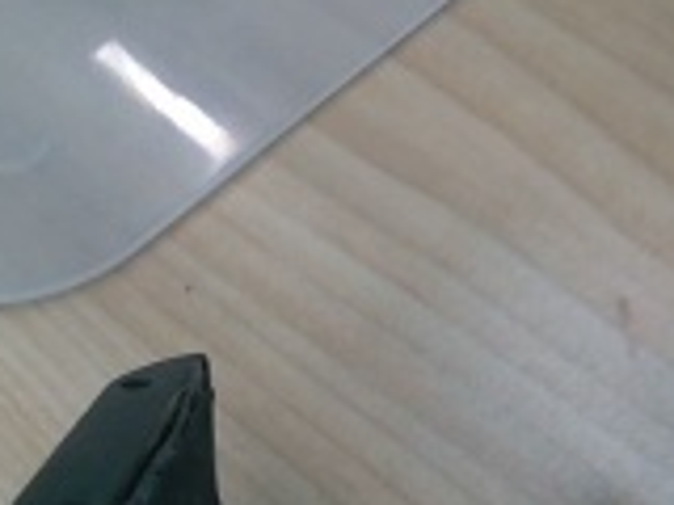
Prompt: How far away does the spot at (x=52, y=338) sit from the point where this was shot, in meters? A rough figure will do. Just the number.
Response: 0.13

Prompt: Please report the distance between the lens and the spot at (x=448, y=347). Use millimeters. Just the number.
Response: 125

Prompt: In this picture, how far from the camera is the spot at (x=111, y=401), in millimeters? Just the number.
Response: 84

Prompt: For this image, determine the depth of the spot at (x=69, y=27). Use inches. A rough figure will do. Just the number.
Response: 6

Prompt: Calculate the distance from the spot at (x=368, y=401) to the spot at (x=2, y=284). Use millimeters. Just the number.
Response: 54

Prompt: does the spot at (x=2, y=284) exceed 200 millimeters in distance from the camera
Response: No

